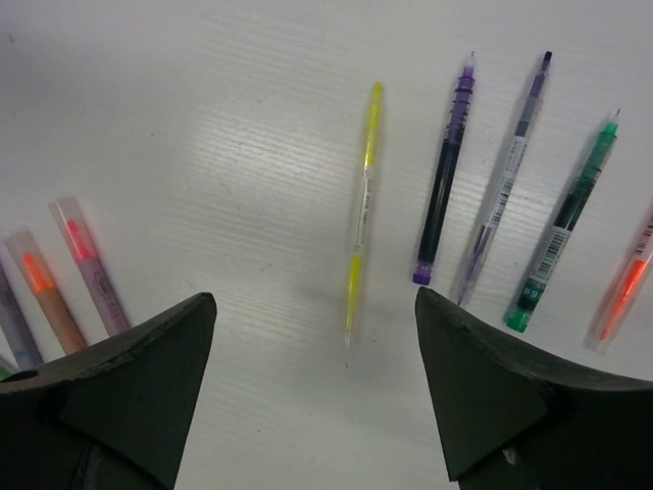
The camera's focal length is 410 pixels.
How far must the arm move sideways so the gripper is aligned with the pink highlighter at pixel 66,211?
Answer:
152 millimeters to the left.
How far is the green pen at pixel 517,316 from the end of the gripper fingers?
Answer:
~124 millimeters.
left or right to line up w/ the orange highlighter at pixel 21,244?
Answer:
Left.
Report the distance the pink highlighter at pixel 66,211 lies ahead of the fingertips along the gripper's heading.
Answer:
~91 millimeters.
